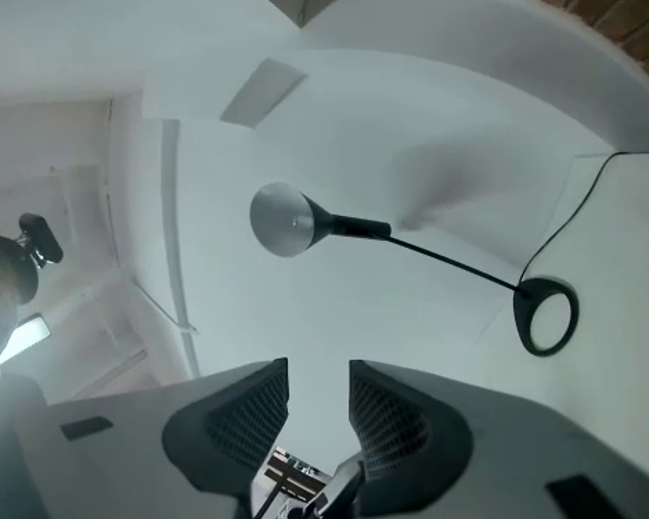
Operator: Quick one: depth of point x=310, y=128, in centimeters? No need to be exact.
Robot: 48 cm
Operator: Give the 3D distance separating point x=157, y=278 and point x=165, y=291. [centimeters] No need to be exact.
Robot: 10 cm
Operator: From where the camera stands, is point x=165, y=291 or point x=437, y=273 closer?
Robot: Point x=437, y=273
Operator: Point x=501, y=323 nearer to the lens than point x=226, y=332? Yes or no?
Robot: Yes
Operator: Which is nearest the camera out of point x=157, y=278 and point x=291, y=177?
Robot: Point x=291, y=177
Operator: how far is point x=437, y=273 from point x=310, y=128 in real life
[centimeters] No need to be exact.
Robot: 49 cm
